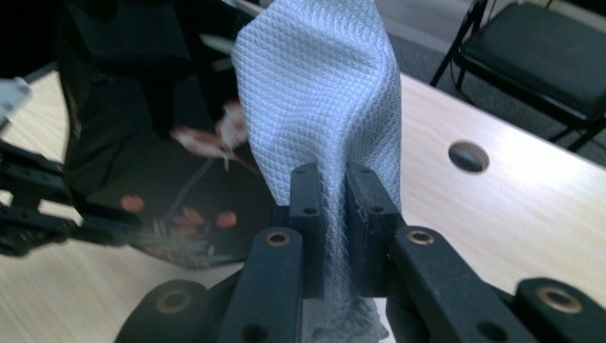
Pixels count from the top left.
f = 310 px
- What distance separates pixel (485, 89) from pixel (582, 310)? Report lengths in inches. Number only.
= 60.3
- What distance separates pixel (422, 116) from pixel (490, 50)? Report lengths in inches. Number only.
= 23.9
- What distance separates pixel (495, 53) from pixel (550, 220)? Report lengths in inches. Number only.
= 26.4
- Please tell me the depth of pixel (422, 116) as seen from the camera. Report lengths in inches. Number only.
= 16.6
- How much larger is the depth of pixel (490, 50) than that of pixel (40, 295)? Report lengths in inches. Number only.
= 21.6
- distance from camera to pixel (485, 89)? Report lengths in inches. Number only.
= 52.6
